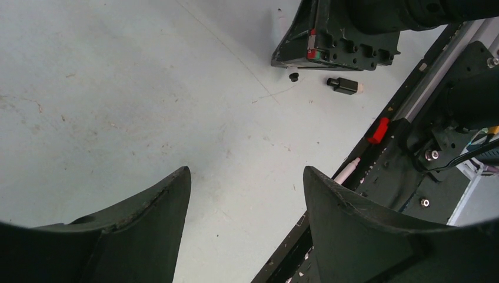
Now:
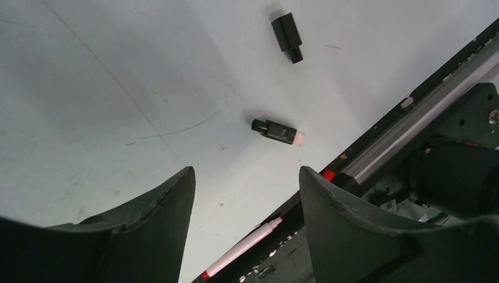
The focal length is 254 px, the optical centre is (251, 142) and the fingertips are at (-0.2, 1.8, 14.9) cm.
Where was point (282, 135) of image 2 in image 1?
[349, 87]
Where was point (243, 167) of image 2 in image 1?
[327, 114]
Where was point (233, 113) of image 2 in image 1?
[314, 77]
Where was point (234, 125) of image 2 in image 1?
[316, 85]
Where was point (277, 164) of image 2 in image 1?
[349, 110]
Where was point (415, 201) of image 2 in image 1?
[456, 128]
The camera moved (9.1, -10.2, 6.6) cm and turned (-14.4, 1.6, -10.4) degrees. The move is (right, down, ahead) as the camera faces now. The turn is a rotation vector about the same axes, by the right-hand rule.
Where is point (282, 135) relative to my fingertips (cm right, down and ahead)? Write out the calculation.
Same point in image 1: (349, 87)
Lens distortion: small
Without the rotation = (349, 87) rotated by (14.4, -1.6, 10.4) degrees = (363, 36)
Disparity in y = 36 − 135 = -99 px
Pixels from centre = 36 − 142 = -106 px
Depth = (focal length × move down − pixels from centre × move ahead) ÷ disparity = (254 × (-10.2) − (-106) × 6.6) ÷ (-99) = (-2590.8 − (-699.6)) ÷ (-99) = -1891.2 ÷ (-99) = 19.1 cm
Right of the camera = (x − centre x) × depth ÷ focal length = (282 − 251) × 19.1 ÷ 254 = 2.3 cm
Down from the camera = (y − centre y) × depth ÷ focal length = (135 − 142) × 19.1 ÷ 254 = -0.5 cm
Offset = (right, down, depth) − fingertips = (2.3, -0.5, 19.1) − (-0.2, 1.8, 14.9) = (2.5, -2.3, 4.2) cm
If I closed now, would that point be between the fingertips? no
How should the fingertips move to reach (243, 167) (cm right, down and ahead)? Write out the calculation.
Same point in image 1: (327, 114)
Lens distortion: small
Without the rotation = (327, 114) rotated by (14.4, -1.6, 10.4) degrees = (333, 62)
Disparity in y = 62 − 167 = -105 px
Pixels from centre = 62 − 142 = -80 px
Depth = (focal length × move down − pixels from centre × move ahead) ÷ disparity = (254 × (-10.2) − (-80) × 6.6) ÷ (-105) = (-2590.8 − (-528)) ÷ (-105) = -2062.8 ÷ (-105) = 19.6 cm
Right of the camera = (x − centre x) × depth ÷ focal length = (243 − 251) × 19.6 ÷ 254 = -0.6 cm
Down from the camera = (y − centre y) × depth ÷ focal length = (167 − 142) × 19.6 ÷ 254 = 1.9 cm
Offset = (right, down, depth) − fingertips = (-0.6, 1.9, 19.6) − (-0.2, 1.8, 14.9) = (-0.4, 0.1, 4.7) cm
If I closed now, would that point be between the fingertips? no
